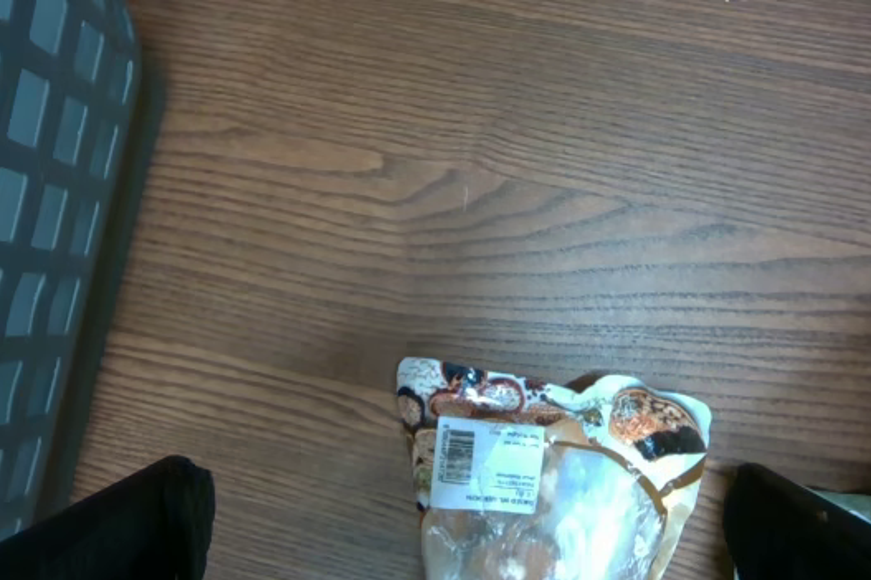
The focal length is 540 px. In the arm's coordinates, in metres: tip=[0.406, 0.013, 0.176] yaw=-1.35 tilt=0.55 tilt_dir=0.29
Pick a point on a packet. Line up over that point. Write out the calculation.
Packet: at (556, 470)
Spot straight below the gripper: (473, 402)
Error right in the picture: about 0.038 m
Error up in the picture: about -0.030 m
Picture right, in the arm's axes = (cos(yaw), sin(yaw)) = (cos(-1.35), sin(-1.35)) = (0.219, -0.976)
Picture up, in the arm's axes = (-sin(yaw), cos(yaw)) = (0.976, 0.219)
Move = error right * picture right + error up * picture up = 0.038 * (0.219, -0.976) + (-0.030) * (0.976, 0.219) = (-0.021, -0.044) m
New position = tip + move = (0.406, 0.013) + (-0.021, -0.044) = (0.385, -0.031) m
Length of the move = sqrt((-0.021)^2 + (-0.044)^2) = 0.049 m
Lined up before the move (within 0.02 m)? 0.049 >= 0.02, so no
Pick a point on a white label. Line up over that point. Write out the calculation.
White label: at (486, 453)
Spot straight below the gripper: (473, 402)
Error right in the picture: about 0.006 m
Error up in the picture: about -0.022 m
Picture right, in the arm's axes = (cos(yaw), sin(yaw)) = (cos(-1.35), sin(-1.35)) = (0.219, -0.976)
Picture up, in the arm's axes = (-sin(yaw), cos(yaw)) = (0.976, 0.219)
Move = error right * picture right + error up * picture up = 0.006 * (0.219, -0.976) + (-0.022) * (0.976, 0.219) = (-0.020, -0.011) m
New position = tip + move = (0.406, 0.013) + (-0.020, -0.011) = (0.386, 0.002) m
Length of the move = sqrt((-0.020)^2 + (-0.011)^2) = 0.023 m
Lined up before the move (within 0.02 m)? 0.023 >= 0.02, so no
